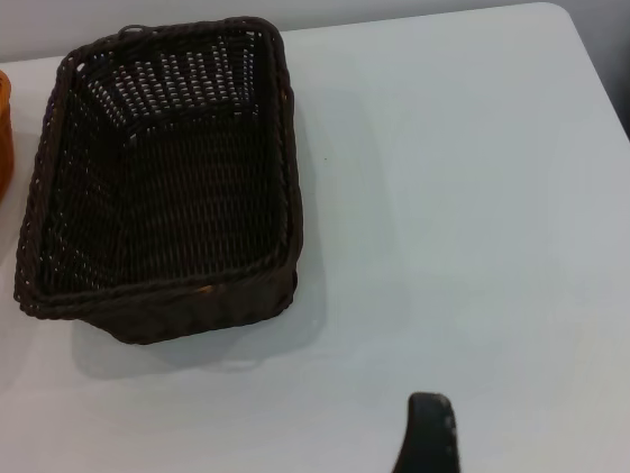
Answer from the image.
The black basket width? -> 193 millimetres
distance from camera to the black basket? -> 611 millimetres
